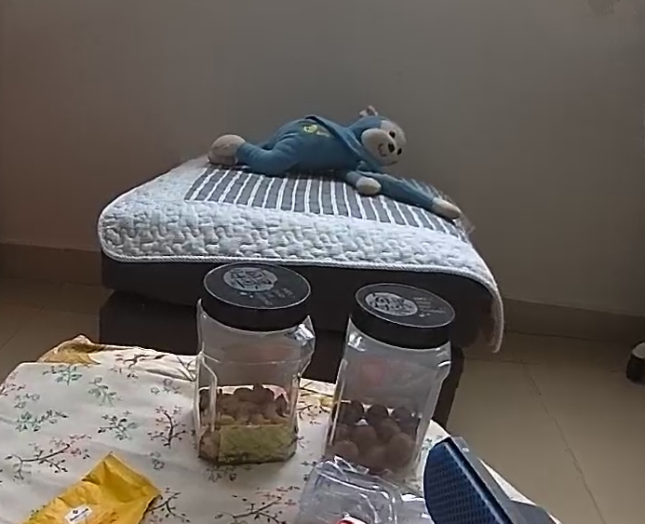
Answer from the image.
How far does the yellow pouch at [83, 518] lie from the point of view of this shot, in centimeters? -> approximately 38.8 cm
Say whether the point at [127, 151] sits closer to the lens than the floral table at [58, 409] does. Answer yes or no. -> no
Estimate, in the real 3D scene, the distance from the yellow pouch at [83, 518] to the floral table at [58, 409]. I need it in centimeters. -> approximately 16.3 cm
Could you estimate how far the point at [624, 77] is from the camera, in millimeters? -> approximately 1270 mm
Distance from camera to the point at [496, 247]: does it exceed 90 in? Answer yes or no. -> no
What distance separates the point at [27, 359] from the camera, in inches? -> approximately 40.9 in
